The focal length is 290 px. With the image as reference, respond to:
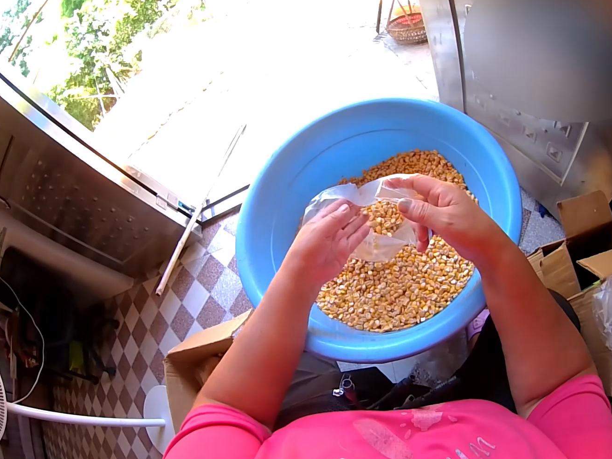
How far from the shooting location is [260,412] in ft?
0.938

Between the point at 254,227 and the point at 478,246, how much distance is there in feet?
1.206

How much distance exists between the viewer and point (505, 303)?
0.794ft

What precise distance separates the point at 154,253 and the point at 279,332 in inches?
52.12

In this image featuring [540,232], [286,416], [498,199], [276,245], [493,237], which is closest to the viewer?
[493,237]

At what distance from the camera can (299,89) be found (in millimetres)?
1977

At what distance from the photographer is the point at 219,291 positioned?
112.6 cm

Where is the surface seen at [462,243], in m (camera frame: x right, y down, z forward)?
(0.158, 0.014, 0.258)

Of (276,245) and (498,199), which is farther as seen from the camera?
(276,245)

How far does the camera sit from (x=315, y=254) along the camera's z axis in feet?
1.186

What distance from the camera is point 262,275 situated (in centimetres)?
45.9

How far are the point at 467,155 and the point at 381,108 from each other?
0.580ft

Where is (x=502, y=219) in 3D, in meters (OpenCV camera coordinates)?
(0.275, -0.017, 0.331)

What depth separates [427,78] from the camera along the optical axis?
1.395m

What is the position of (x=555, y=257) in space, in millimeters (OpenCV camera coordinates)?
(505, 52, 410)

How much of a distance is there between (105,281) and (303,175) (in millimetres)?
1495

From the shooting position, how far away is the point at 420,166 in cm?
52.2

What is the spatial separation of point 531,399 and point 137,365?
1566 millimetres

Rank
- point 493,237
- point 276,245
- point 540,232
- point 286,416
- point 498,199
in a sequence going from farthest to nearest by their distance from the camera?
point 540,232, point 276,245, point 498,199, point 286,416, point 493,237

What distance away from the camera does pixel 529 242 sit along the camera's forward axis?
2.215ft

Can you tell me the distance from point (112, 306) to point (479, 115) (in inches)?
81.13

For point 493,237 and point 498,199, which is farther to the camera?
point 498,199
